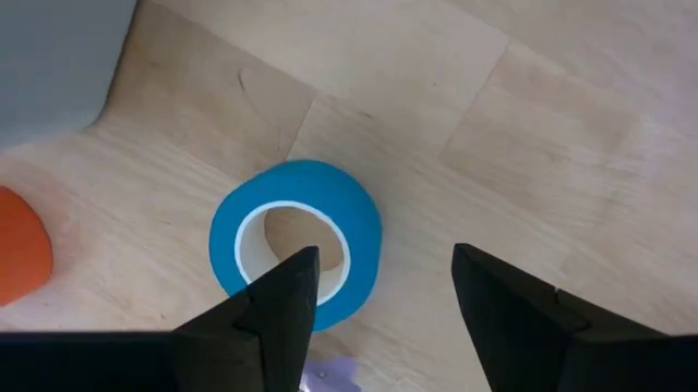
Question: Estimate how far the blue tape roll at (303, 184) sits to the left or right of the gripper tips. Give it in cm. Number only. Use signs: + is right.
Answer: -2.7

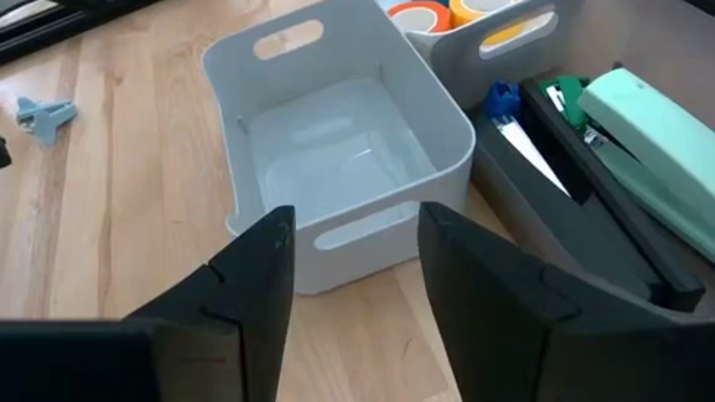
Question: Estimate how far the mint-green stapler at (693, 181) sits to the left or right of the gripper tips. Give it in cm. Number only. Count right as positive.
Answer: +17.8

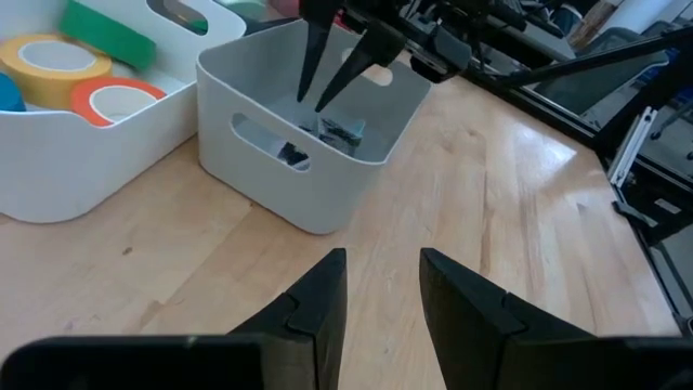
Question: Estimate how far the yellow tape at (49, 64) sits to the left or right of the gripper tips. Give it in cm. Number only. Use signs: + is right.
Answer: -21.5

